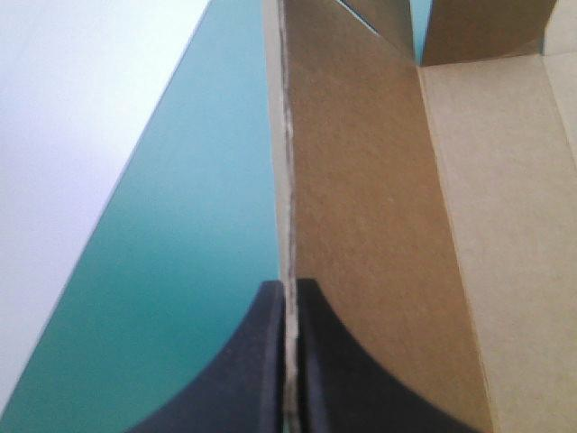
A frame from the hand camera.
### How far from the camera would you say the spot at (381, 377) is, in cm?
Maybe 7.3 centimeters.

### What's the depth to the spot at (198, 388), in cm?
Roughly 7.1 centimeters from the viewpoint.

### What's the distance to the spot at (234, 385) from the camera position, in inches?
Maybe 2.8 inches.

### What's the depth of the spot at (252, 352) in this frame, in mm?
82 millimeters from the camera.

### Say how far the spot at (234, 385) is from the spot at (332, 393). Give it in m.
About 0.015 meters, straight-line.

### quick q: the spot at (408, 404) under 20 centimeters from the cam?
Yes.

